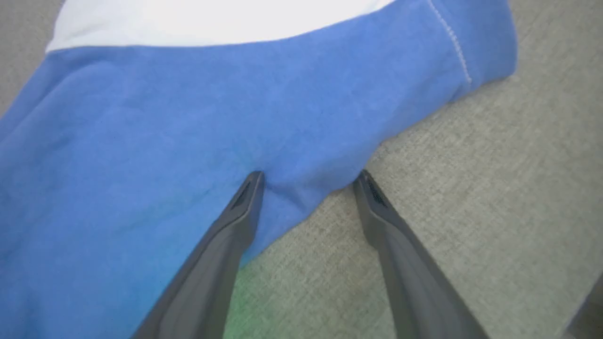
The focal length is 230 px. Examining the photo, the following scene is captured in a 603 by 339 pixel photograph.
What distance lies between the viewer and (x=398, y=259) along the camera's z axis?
0.066m

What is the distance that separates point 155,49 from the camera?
4.96 inches

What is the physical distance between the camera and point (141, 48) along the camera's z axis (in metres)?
0.129

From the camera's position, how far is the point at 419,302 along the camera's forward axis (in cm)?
5.6

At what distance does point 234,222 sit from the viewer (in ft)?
0.252

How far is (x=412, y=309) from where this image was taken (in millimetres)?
56
